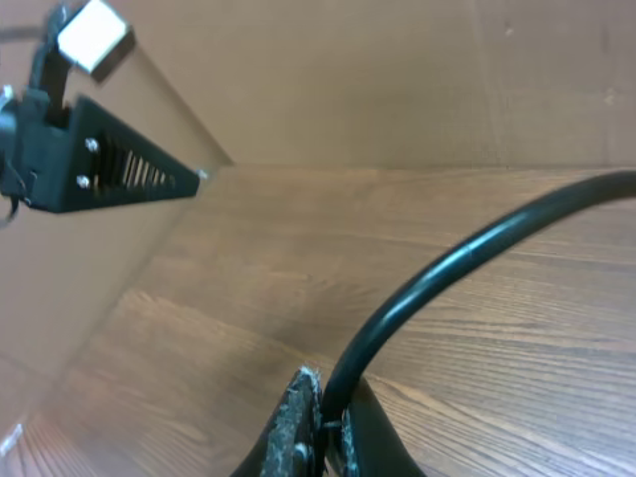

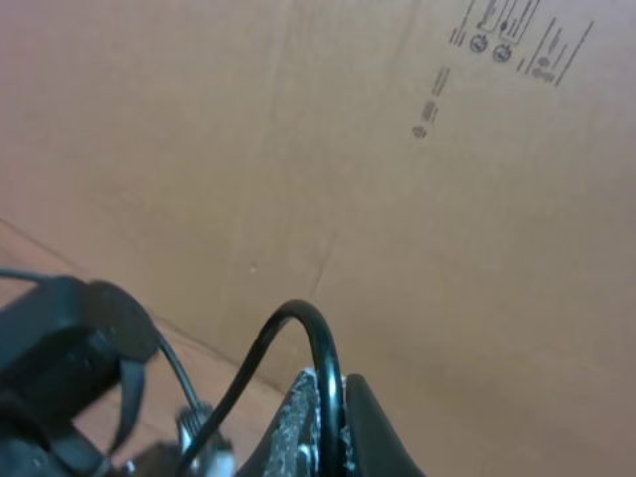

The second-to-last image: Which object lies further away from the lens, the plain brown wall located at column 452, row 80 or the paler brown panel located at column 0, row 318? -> the paler brown panel
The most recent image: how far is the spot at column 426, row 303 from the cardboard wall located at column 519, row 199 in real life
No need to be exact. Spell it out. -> eighteen centimetres
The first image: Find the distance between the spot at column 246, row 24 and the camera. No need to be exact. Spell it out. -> seventy centimetres
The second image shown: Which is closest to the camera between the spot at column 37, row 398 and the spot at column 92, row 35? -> the spot at column 37, row 398
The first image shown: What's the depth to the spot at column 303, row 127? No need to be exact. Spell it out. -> eighty-five centimetres
